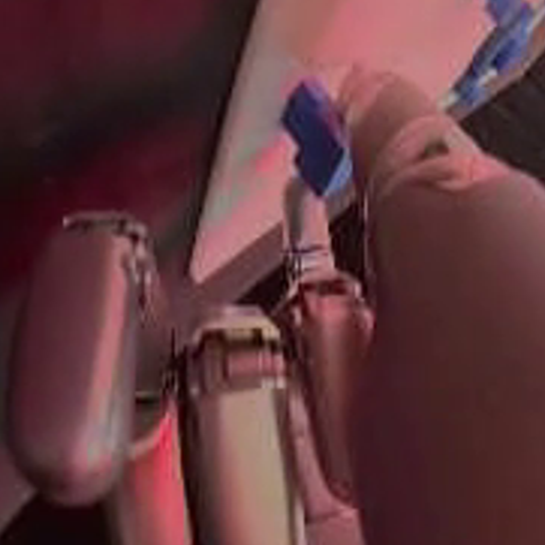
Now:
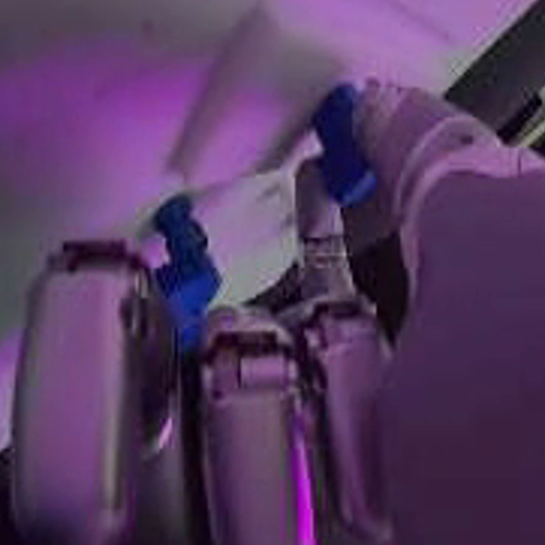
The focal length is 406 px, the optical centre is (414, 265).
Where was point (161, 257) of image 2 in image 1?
out of view
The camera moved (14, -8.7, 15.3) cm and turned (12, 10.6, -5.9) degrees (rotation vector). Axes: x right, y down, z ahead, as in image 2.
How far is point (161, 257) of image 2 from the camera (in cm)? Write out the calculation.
Same point in image 1: out of view, so can't triangulate
Depth by eye ≈ 14.0 cm
